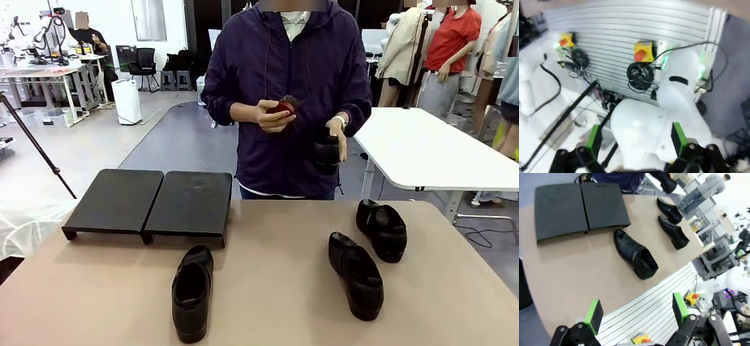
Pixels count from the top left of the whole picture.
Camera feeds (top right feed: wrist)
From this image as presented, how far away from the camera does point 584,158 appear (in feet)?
0.286

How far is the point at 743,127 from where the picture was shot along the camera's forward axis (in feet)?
4.769

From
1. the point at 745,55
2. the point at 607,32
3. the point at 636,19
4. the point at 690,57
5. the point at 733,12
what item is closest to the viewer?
the point at 733,12

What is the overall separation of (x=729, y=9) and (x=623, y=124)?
387mm

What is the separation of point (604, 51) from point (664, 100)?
48.2cm

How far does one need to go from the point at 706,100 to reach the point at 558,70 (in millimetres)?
1701

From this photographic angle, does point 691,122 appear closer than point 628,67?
Yes

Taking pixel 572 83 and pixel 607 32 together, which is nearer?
pixel 607 32

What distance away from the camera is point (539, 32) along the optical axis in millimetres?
2016

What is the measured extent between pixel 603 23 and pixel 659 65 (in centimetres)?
34.1

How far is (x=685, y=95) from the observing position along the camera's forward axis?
13.01 inches

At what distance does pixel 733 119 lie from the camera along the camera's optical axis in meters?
1.465

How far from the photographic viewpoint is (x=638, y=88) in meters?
0.714

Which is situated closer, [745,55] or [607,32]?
[607,32]

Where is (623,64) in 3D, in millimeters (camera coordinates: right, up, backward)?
(-58, 133, -704)

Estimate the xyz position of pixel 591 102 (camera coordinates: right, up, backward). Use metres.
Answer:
(-0.352, -0.103, -1.023)

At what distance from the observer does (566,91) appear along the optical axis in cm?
104.8

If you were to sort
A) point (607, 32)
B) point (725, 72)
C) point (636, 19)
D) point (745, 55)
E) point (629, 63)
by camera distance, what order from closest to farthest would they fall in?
point (636, 19), point (607, 32), point (629, 63), point (745, 55), point (725, 72)

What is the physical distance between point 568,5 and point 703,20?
26.72 inches

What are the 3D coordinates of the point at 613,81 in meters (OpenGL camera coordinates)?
(-0.137, 0.048, -0.844)

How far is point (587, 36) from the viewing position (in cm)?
66.7

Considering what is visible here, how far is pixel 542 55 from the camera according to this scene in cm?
65.3

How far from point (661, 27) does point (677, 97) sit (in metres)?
0.304
